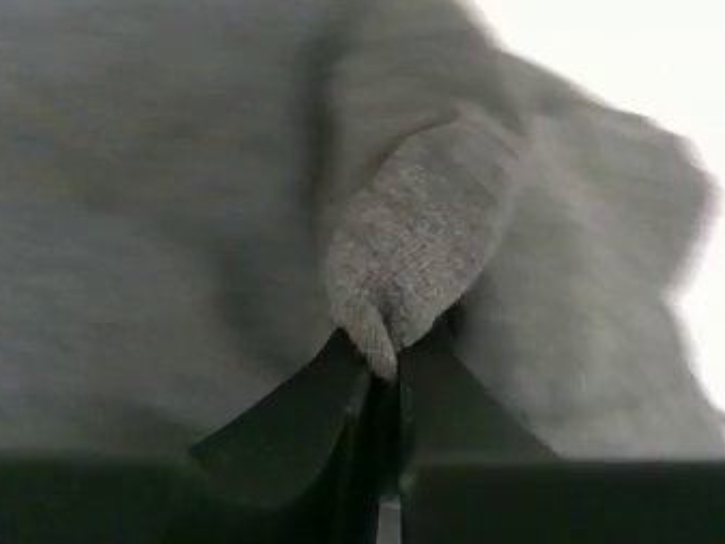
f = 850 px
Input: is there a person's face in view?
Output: no, there isn't
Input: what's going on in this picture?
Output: dark gripper jaws are pinching a fold of grey cloth, with more blurry grey cloth behind it and a bright white area at the upper right.
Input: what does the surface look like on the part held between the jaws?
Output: speckled, heathered grey
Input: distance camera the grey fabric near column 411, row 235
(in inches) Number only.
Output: 5.1
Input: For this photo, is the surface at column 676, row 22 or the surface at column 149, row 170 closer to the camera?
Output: surface at column 149, row 170
